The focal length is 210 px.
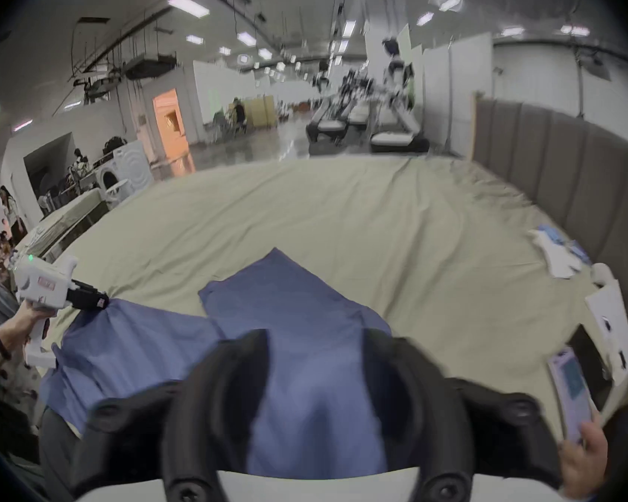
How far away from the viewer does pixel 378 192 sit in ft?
1.824

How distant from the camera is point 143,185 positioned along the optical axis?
2178mm

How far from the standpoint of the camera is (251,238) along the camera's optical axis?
43.0 centimetres

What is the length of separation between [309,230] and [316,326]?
22.7 cm

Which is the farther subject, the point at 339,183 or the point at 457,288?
the point at 339,183

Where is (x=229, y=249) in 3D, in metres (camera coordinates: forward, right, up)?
(0.403, -0.170, 0.001)

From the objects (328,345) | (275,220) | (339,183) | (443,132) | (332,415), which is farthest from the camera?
(443,132)

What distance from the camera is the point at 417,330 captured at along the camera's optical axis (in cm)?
23.5

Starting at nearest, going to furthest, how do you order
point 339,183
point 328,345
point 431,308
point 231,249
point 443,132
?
point 328,345 < point 431,308 < point 231,249 < point 339,183 < point 443,132

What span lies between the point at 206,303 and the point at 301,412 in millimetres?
211

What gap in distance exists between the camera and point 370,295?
0.287 meters

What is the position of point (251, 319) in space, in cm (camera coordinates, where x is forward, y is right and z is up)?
(26.7, -8.2, -9.1)

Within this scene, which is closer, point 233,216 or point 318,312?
point 318,312

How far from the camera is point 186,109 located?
5227 mm

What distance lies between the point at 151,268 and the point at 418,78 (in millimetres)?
4781

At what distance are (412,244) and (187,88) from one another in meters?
8.133

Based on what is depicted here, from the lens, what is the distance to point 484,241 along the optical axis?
0.347m

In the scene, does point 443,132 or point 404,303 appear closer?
point 404,303

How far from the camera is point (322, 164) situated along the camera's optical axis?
2.691ft

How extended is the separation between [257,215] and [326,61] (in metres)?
3.967

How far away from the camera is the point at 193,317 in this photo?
27.1 cm

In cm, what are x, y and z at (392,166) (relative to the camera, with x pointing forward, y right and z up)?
(74.2, 30.2, 32.3)

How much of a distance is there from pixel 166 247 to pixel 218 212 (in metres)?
0.178
